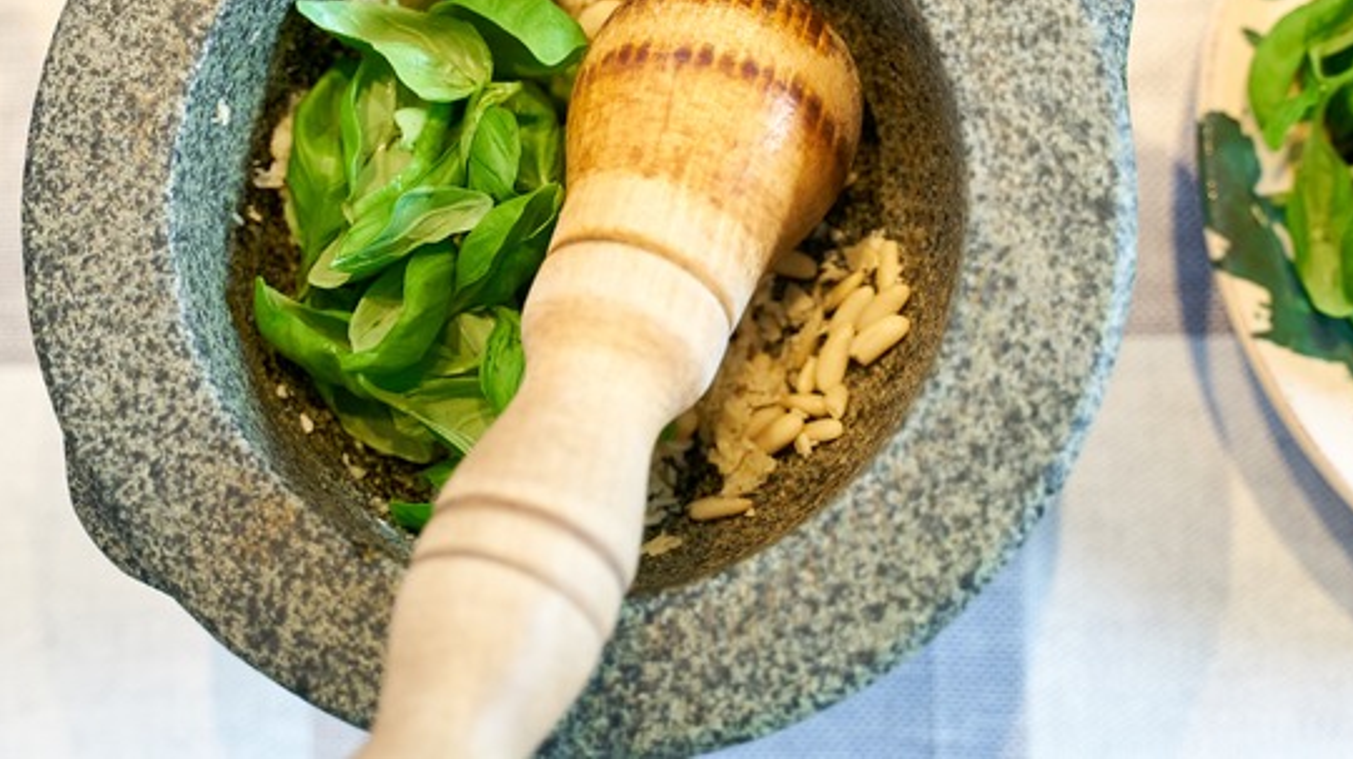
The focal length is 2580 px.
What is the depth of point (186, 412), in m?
0.456
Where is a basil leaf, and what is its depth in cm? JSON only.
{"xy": [1324, 28], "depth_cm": 54.3}
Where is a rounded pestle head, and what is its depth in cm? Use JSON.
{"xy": [710, 126], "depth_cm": 46.5}
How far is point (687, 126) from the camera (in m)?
0.464
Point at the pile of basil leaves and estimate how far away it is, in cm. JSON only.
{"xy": [429, 194], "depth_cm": 47.2}
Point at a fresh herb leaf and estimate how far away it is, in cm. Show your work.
Pixel: (409, 43)
Endpoints: (299, 1), (487, 76)
Span in pixels = sqrt((487 - 299)^2 + (76 - 1)^2) = 202 px
True span ≈ 3.8 cm
Depth = focal length * true span / span in pixels = 2580 * 3.8 / 202 = 48.5 cm
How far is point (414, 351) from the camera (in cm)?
47.9
